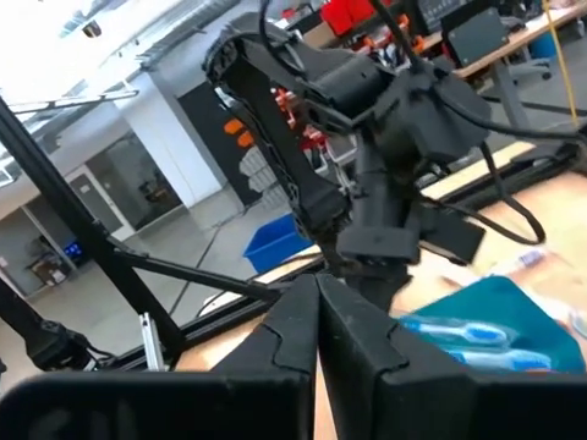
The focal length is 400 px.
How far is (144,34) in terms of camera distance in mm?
4638

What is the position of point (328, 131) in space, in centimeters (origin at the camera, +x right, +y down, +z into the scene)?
(3.2, -8.3, 37.5)

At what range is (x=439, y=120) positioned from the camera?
0.938 feet

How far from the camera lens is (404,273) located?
0.329 m

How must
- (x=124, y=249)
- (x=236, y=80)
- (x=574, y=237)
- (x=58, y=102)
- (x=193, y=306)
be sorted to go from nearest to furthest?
1. (x=574, y=237)
2. (x=236, y=80)
3. (x=124, y=249)
4. (x=193, y=306)
5. (x=58, y=102)

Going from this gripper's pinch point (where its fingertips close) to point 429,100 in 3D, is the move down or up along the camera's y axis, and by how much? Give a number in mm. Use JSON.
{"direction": "up", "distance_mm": 105}

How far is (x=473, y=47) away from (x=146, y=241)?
4620mm

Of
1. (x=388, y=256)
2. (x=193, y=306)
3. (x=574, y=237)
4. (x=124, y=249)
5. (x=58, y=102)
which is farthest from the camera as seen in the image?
(x=58, y=102)

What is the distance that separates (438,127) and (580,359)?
0.631 feet

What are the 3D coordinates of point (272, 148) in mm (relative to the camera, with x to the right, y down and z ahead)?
(-33, -107, 596)

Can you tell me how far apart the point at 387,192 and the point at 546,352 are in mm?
174

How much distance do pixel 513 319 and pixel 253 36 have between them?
1.284ft

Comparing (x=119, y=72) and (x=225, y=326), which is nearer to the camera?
(x=225, y=326)

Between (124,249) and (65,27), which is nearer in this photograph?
(124,249)

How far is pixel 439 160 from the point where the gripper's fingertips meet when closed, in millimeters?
212

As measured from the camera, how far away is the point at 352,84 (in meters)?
0.357

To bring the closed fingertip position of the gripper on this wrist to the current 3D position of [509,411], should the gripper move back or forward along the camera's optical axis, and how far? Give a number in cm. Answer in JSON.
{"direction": "back", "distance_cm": 7.4}

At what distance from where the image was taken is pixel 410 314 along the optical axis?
0.402 meters

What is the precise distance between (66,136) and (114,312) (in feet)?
9.112

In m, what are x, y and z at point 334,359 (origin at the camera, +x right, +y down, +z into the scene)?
(0.008, 0.029, 0.083)

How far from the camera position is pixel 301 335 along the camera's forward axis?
0.230 ft

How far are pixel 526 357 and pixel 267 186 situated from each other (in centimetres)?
253.2

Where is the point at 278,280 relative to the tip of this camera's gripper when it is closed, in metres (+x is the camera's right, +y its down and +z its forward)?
(-0.035, 0.096, 0.646)

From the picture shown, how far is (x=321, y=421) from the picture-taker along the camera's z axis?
0.436 m

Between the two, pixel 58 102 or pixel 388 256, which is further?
pixel 58 102

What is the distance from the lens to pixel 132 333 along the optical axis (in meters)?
2.962

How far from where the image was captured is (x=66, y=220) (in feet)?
2.147
